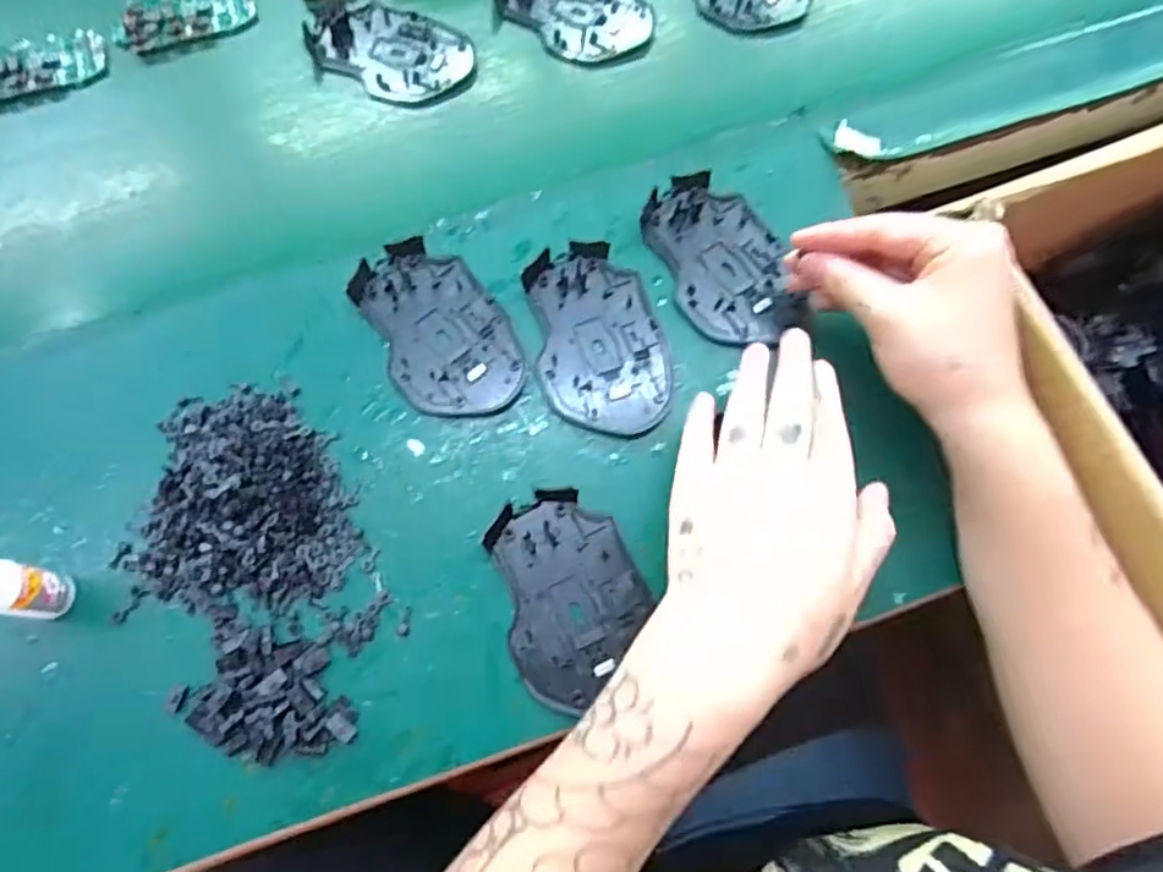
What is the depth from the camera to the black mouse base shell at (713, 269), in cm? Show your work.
Edges: (684, 174), (772, 344)
Actual size across the view ≈ 11.2 cm
Size in pixels = √((772 - 684)² + (344 - 174)²) = 191 px
Focal length ≈ 690 px
Depth = focal length × actual size / size in pixels = 690 × 11.2 / 191 = 40.5 cm
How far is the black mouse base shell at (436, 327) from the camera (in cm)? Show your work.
Edges: (395, 242), (484, 416)
Actual size across the view ≈ 11.2 cm
Size in pixels = √((484 - 395)² + (416 - 242)²) = 195 px
Depth = focal length × actual size / size in pixels = 690 × 11.2 / 195 = 39.6 cm
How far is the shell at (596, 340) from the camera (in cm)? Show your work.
Edges: (585, 242), (619, 437)
Actual size across the view ≈ 11.2 cm
Size in pixels = √((619 - 585)² + (437 - 242)²) = 198 px
Depth = focal length × actual size / size in pixels = 690 × 11.2 / 198 = 39.0 cm
